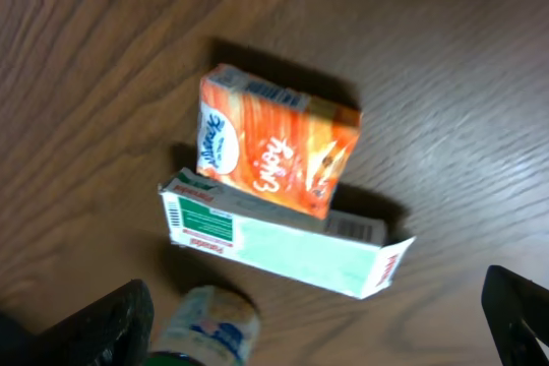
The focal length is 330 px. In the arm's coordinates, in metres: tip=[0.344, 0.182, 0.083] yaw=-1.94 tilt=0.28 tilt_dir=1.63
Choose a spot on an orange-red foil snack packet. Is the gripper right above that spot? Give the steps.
Orange-red foil snack packet: pixel (278, 135)
Where the gripper would land: (356, 157)
Gap right in the image ~ -0.032 m
Gap up in the image ~ 0.021 m
Image right, in the arm's axes = (cos(yaw), sin(yaw)) = (cos(-1.94), sin(-1.94)) = (-0.361, -0.933)
Image up, in the arm's axes = (-sin(yaw), cos(yaw)) = (0.933, -0.361)
Move = gap right * image right + gap up * image up = -0.032 * (-0.361, -0.933) + 0.021 * (0.933, -0.361) = (0.031, 0.022) m
Goal = tip + move = (0.344, 0.182) + (0.031, 0.022) = (0.375, 0.204) m
Length of the move = sqrt(0.031**2 + 0.022**2) = 0.038 m
Lined up (within 0.02 m)? 0.038 >= 0.02, so no
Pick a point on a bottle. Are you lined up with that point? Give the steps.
Bottle: pixel (207, 339)
Where the gripper would land: (356, 157)
Gap right in the image ~ -0.086 m
Gap up in the image ~ -0.129 m
Image right, in the arm's axes = (cos(yaw), sin(yaw)) = (cos(-1.94), sin(-1.94)) = (-0.361, -0.933)
Image up, in the arm's axes = (-sin(yaw), cos(yaw)) = (0.933, -0.361)
Move = gap right * image right + gap up * image up = -0.086 * (-0.361, -0.933) + (-0.129) * (0.933, -0.361) = (-0.089, 0.127) m
Goal = tip + move = (0.344, 0.182) + (-0.089, 0.127) = (0.255, 0.309) m
Length of the move = sqrt((-0.089)**2 + 0.127**2) = 0.155 m
Lined up (within 0.02 m)? 0.155 >= 0.02, so no
